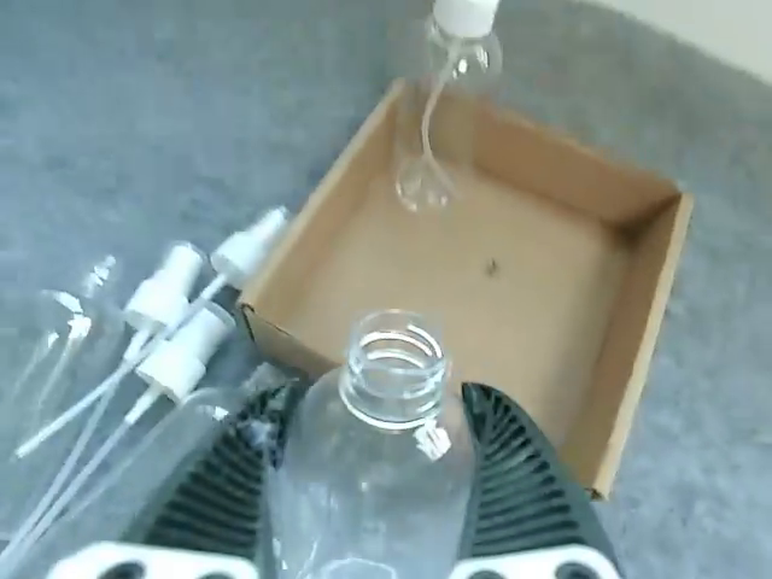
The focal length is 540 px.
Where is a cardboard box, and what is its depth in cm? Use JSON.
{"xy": [543, 274], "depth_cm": 27.7}
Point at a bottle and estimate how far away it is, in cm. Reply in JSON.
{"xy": [449, 51], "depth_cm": 21.0}
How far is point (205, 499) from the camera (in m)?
0.085
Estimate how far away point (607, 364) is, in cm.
24.2
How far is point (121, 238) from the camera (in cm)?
26.5
